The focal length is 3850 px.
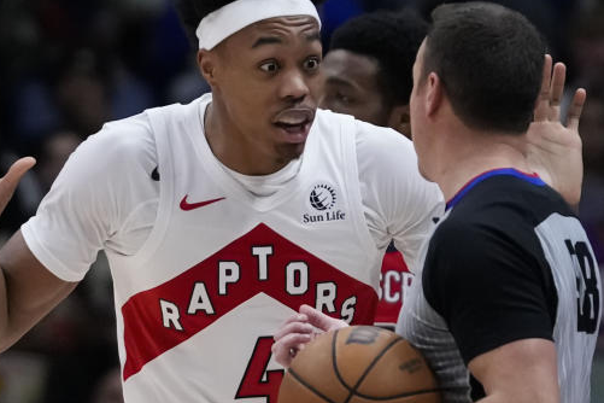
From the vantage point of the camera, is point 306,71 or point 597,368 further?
point 597,368

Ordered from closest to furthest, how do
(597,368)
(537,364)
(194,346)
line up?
(537,364) < (194,346) < (597,368)

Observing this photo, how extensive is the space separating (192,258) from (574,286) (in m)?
2.20

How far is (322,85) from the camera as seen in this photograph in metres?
13.6

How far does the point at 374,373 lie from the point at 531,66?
0.89m

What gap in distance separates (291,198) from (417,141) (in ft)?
5.47

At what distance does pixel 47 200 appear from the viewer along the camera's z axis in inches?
454

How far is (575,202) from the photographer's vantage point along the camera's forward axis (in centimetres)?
1103

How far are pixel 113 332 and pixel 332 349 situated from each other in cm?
1226

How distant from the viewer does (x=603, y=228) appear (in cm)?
2192

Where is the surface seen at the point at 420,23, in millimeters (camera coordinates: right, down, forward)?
(420, -632, 13707)

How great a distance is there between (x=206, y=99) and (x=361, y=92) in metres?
1.56

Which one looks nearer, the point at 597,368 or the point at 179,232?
the point at 179,232

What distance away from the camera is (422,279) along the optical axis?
9432 millimetres

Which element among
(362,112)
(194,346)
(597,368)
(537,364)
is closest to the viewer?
(537,364)

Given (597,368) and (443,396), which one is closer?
(443,396)

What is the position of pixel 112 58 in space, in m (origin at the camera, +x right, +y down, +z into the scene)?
(-1.29, -0.97, 26.17)

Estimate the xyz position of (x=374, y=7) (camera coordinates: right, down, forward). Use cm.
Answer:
(50, -133, 2643)

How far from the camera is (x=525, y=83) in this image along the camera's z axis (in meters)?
9.67

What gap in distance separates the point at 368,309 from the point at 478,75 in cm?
223

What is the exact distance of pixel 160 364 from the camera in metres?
11.5

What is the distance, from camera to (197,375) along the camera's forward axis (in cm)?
1140

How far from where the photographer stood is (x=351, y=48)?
1366cm
